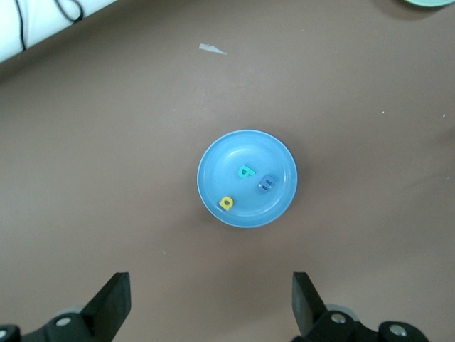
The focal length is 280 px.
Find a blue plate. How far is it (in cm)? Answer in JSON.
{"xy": [247, 172], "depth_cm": 55.6}
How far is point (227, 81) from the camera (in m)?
0.534
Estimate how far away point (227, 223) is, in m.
0.562
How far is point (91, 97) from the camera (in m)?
0.540
